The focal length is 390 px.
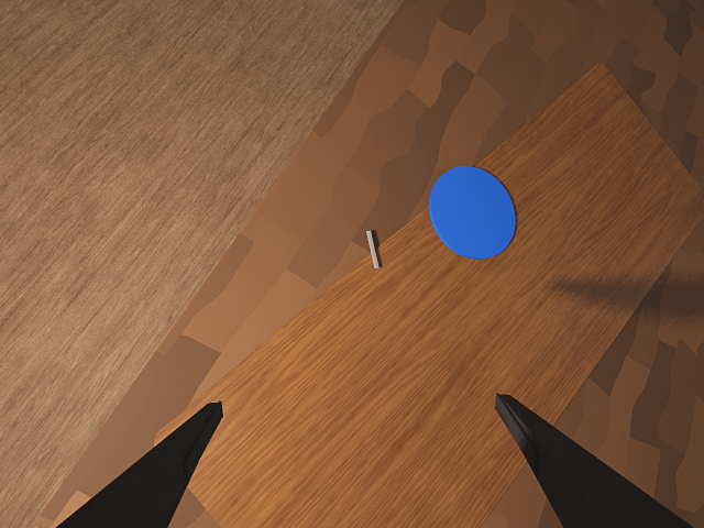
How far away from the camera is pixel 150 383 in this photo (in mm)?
289

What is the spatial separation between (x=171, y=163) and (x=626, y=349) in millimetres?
1195

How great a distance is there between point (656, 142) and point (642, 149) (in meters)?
0.030

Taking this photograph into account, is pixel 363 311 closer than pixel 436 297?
Yes

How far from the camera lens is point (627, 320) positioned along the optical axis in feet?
1.427

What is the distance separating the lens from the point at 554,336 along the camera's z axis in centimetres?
40.2

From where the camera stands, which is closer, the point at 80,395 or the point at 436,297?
the point at 436,297

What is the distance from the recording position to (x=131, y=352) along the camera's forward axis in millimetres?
1041

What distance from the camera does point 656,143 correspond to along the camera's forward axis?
0.513 meters

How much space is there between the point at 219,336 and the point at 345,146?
0.209 meters

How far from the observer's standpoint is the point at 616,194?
1.547 feet

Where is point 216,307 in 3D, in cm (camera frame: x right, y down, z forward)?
(-10.9, 3.5, 31.3)

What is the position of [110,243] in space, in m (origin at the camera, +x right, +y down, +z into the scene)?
(-0.669, -0.056, 1.081)

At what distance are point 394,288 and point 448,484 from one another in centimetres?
17.5

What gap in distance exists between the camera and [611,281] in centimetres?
44.0

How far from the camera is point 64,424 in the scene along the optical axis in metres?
0.967

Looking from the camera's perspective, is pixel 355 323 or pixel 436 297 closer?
pixel 355 323
